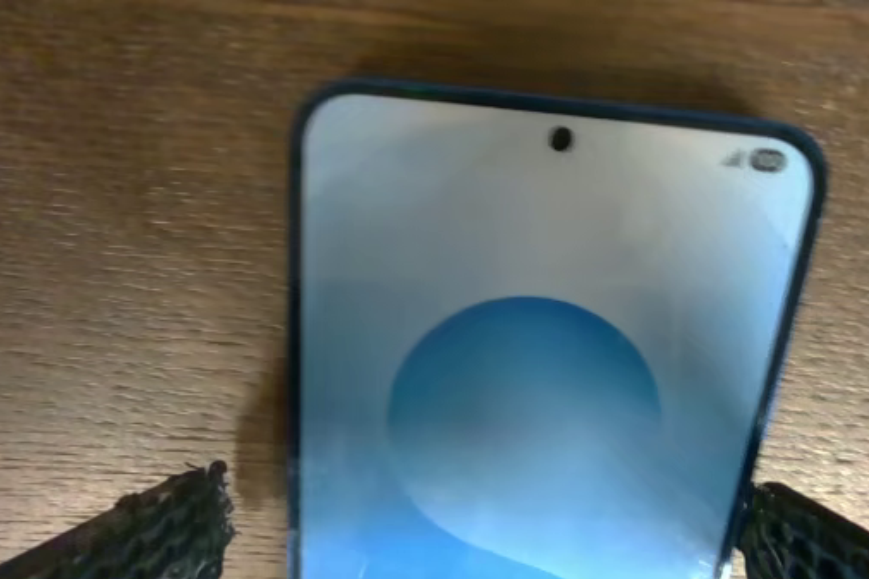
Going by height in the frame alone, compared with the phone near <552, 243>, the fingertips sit lower.
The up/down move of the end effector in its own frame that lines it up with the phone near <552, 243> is 2 in up.
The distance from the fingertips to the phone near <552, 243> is 2 in.
